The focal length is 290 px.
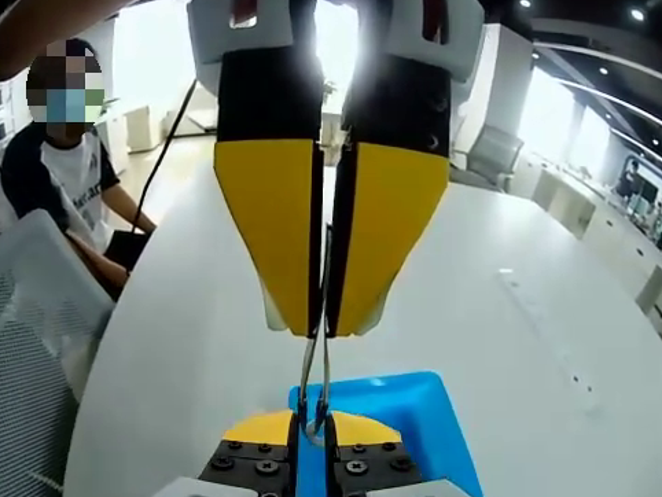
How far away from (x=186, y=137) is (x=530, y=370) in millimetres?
4640

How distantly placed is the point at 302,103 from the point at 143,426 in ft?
0.857

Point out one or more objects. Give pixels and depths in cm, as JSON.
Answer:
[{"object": "person", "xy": [80, 153], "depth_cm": 52.2}]

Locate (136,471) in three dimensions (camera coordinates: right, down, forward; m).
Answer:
(-0.151, 0.169, 0.136)

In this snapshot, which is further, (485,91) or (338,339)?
(485,91)

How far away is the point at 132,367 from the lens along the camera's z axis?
21.7 cm

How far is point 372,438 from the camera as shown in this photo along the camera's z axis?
77mm

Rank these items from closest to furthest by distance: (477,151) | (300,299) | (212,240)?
(300,299) → (212,240) → (477,151)

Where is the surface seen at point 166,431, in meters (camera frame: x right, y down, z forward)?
(-0.135, 0.147, 0.175)

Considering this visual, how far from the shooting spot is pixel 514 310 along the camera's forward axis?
0.366 meters

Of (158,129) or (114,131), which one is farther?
(158,129)

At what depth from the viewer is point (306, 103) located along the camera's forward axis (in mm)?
54

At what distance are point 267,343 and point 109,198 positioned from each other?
0.764 metres

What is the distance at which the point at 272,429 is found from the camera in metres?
0.083

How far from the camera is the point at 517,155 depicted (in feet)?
6.701

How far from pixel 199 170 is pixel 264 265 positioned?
72.0 centimetres

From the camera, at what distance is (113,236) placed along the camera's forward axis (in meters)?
0.735

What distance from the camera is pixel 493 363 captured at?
0.282 meters
